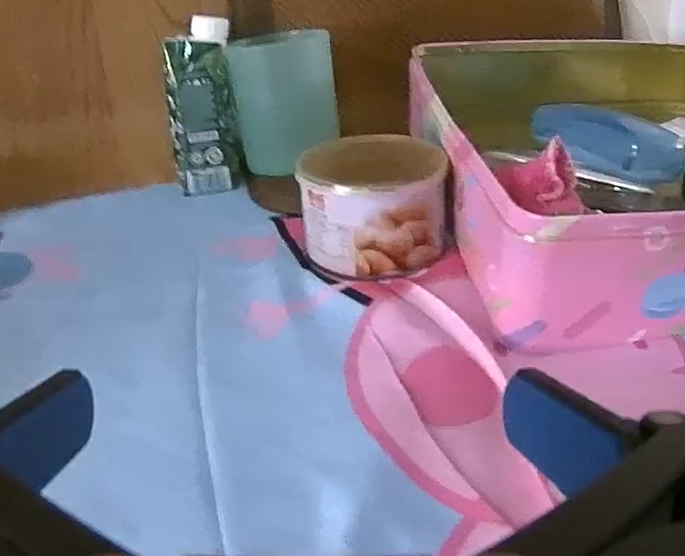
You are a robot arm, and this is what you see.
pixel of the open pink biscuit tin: (643, 270)
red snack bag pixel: not visible
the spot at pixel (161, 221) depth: 45 cm
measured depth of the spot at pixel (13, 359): 31 cm
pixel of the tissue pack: not found
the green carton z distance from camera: 48 cm
